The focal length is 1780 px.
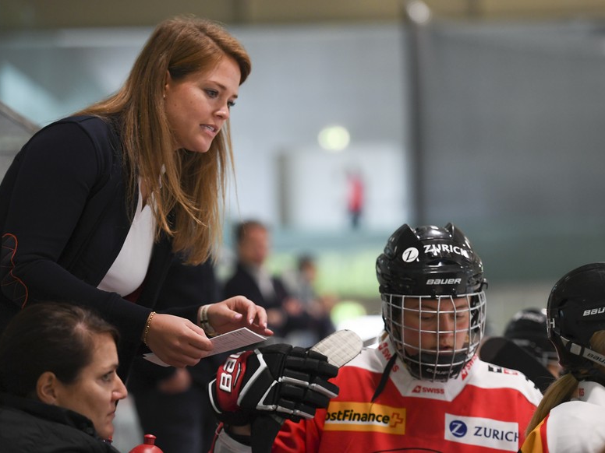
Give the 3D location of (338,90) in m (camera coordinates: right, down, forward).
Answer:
(0.48, -1.82, 23.81)

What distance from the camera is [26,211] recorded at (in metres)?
3.84

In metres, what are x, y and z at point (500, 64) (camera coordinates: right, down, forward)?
(1.70, -1.39, 15.30)

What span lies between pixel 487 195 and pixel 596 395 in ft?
37.3

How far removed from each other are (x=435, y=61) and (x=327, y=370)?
11.5 m

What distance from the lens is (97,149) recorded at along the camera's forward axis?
13.1 feet

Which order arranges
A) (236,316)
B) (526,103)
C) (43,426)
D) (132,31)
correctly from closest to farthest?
1. (43,426)
2. (236,316)
3. (526,103)
4. (132,31)

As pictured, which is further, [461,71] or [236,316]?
[461,71]

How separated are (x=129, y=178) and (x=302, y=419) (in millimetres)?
723

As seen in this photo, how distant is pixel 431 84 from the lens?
15.1 metres

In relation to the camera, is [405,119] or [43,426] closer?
[43,426]

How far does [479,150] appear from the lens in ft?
49.6

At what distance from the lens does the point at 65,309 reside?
3576 mm

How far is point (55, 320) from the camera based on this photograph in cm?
352

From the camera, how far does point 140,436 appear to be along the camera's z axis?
29.9 feet

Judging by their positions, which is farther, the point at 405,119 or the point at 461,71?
the point at 405,119

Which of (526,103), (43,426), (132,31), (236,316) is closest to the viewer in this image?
(43,426)

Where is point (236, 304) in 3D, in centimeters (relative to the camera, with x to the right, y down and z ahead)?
(-15, 18, 416)

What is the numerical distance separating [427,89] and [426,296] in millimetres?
10926

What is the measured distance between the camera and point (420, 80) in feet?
49.8

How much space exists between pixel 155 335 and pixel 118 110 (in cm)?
75

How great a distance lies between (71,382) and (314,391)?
0.55m

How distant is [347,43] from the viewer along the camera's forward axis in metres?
23.5
